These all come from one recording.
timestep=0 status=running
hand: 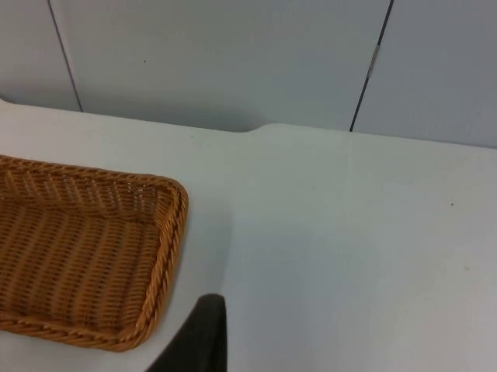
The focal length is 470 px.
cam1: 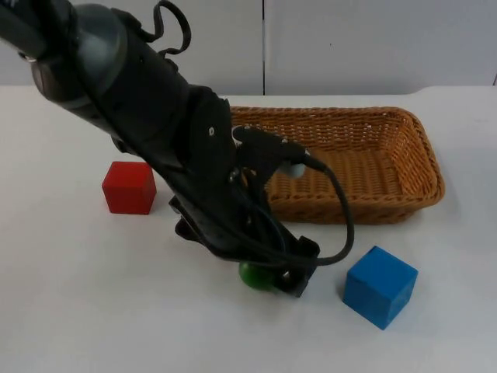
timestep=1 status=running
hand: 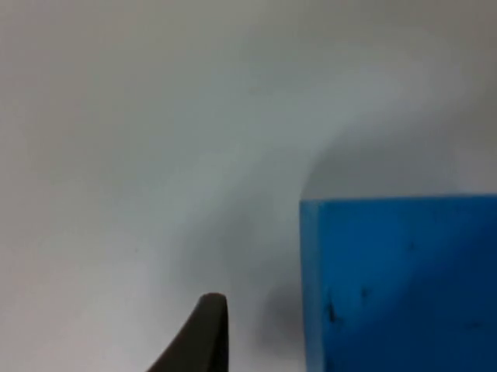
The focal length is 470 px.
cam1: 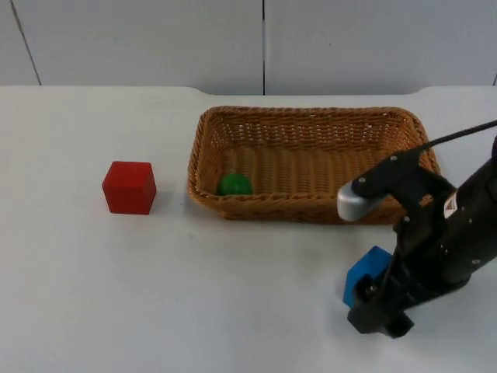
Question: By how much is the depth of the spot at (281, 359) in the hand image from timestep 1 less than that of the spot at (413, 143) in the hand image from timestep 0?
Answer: 54.3 centimetres.

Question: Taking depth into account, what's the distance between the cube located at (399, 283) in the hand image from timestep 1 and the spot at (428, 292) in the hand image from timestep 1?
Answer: 0.6 centimetres.

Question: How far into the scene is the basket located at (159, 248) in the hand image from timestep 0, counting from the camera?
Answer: 50.2 centimetres.

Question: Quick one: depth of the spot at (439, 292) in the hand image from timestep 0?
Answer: 52.7 centimetres.

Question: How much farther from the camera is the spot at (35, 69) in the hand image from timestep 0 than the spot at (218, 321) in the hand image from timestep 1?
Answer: 57.2 centimetres.

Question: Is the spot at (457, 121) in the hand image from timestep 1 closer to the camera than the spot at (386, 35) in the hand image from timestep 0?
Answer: Yes.

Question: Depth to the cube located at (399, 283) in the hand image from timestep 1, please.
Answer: 9.4 centimetres.

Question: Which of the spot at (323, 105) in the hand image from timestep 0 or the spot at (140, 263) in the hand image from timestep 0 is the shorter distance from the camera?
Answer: The spot at (140, 263) in the hand image from timestep 0.

